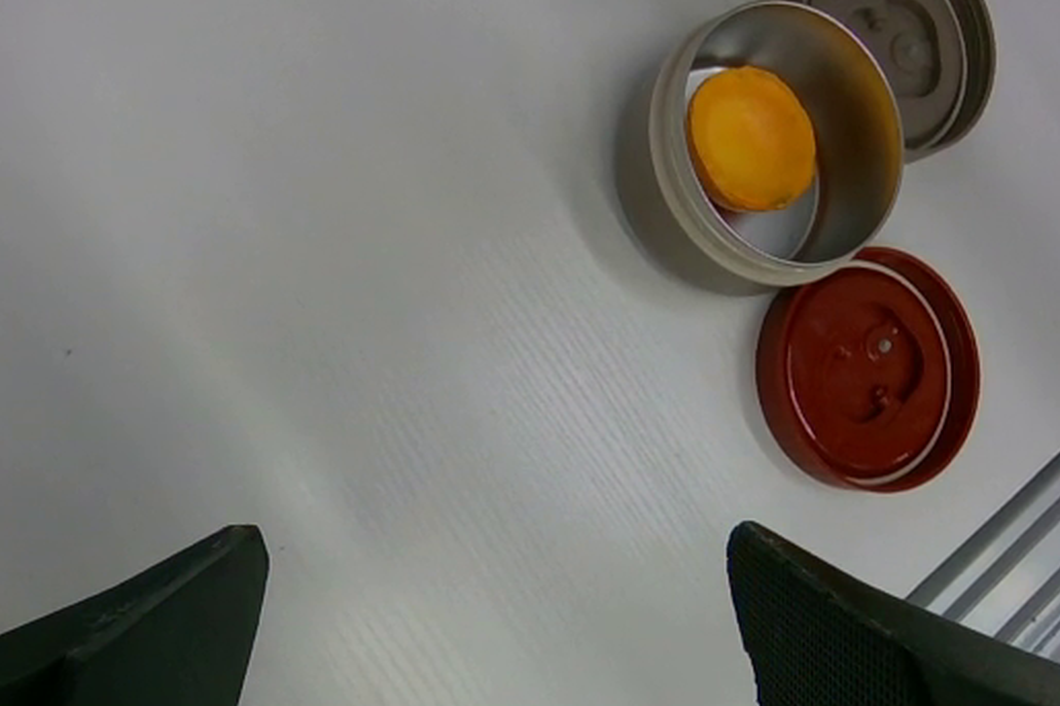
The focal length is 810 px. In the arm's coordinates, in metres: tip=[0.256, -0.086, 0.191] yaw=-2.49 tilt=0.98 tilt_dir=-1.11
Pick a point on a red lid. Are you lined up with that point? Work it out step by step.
Red lid: at (869, 367)
Spot straight below the gripper: (371, 527)
Gap right in the picture ≈ 0.240 m
Gap up in the picture ≈ 0.074 m
Picture right, in the arm's axes = (cos(yaw), sin(yaw)) = (cos(-2.49), sin(-2.49)) = (-0.795, -0.606)
Picture up, in the arm's axes = (-sin(yaw), cos(yaw)) = (0.606, -0.795)
Move = gap right * picture right + gap up * picture up = 0.240 * (-0.795, -0.606) + 0.074 * (0.606, -0.795) = (-0.146, -0.204) m
Goal = tip + move = (0.256, -0.086) + (-0.146, -0.204) = (0.110, -0.290) m
Distance to move = sqrt((-0.146)^2 + (-0.204)^2) = 0.251 m
Lined up (within 0.02 m)? 0.251 >= 0.02, so no
